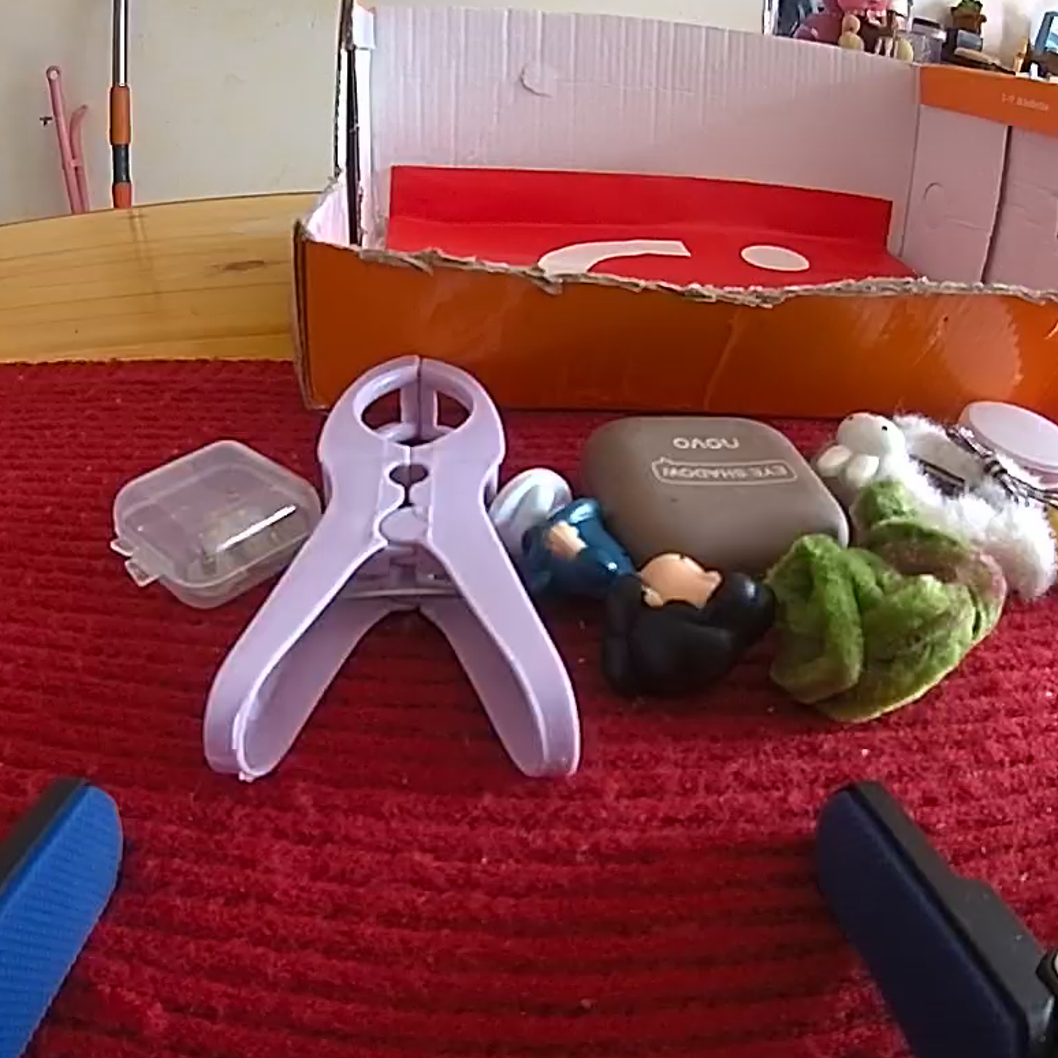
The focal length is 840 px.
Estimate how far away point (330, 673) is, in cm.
13.4
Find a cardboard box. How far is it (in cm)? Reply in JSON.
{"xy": [1009, 313], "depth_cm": 17.9}
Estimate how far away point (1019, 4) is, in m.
1.071
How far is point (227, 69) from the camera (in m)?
1.154
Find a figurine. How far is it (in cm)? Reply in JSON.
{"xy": [682, 622], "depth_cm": 12.4}
